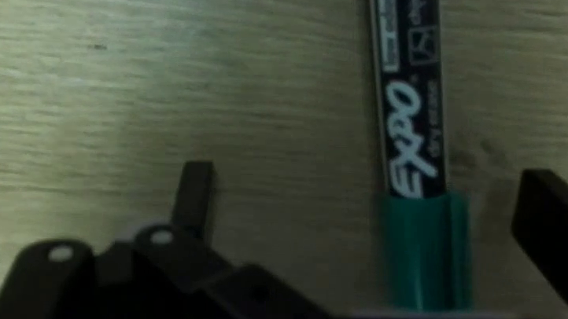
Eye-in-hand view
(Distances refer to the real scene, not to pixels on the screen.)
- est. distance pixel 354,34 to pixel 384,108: 0.9 inches
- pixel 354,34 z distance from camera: 6.2 inches
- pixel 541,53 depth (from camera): 6.5 inches
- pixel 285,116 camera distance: 6.3 inches
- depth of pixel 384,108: 5.9 inches
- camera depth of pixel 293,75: 6.3 inches
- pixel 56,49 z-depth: 5.9 inches
